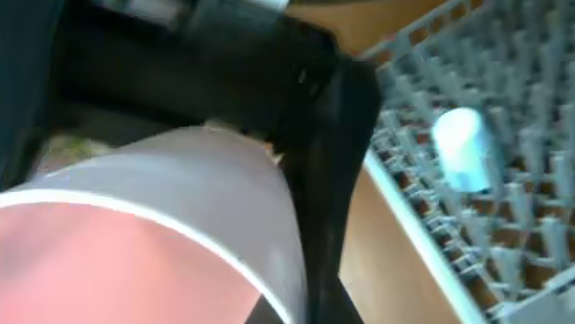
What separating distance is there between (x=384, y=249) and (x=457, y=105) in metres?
0.249

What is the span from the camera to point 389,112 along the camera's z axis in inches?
27.95

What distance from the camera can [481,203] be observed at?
53.7cm

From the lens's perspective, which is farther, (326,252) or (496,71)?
(496,71)

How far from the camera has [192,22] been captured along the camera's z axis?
0.146m

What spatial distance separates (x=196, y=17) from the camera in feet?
0.474

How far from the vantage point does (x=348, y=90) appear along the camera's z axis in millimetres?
148

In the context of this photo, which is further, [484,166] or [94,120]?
[484,166]

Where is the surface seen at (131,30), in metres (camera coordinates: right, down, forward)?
(-0.053, -0.045, 0.150)

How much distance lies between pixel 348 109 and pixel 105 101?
86mm

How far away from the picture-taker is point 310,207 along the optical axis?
0.138 m

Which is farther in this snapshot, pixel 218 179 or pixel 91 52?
pixel 91 52

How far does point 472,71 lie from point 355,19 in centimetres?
28.0

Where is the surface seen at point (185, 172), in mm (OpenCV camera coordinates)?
(-22, 2, 96)

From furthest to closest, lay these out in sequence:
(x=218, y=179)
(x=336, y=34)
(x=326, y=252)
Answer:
(x=336, y=34), (x=326, y=252), (x=218, y=179)

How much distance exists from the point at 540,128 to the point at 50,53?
582 millimetres

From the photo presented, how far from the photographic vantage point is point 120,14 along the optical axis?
14.6 cm

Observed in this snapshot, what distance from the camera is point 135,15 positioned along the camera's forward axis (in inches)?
5.79

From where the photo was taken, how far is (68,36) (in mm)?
146

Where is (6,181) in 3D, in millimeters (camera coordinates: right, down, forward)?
(-66, 4, 105)

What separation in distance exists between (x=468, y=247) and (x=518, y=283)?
0.214 ft

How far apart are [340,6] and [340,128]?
76.8 centimetres

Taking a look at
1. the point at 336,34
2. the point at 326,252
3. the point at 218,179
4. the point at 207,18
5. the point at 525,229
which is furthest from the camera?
the point at 336,34
